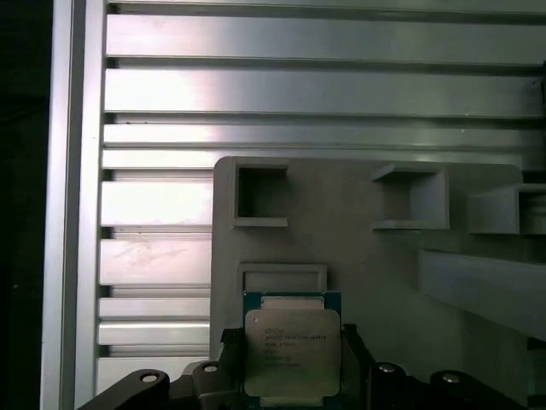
<question>Camera-to-spot at (147, 21) range?</question>
<answer>24cm</answer>
<question>Let me know the depth of the spot at (529, 30).</question>
<answer>25cm</answer>
<question>Can you tell if the spot at (89, 132) is more than 34cm away from the camera? Write 1 for yes and 0 for no.</question>
<answer>0</answer>
<question>Estimate depth: the spot at (340, 158).</question>
<answer>24cm</answer>
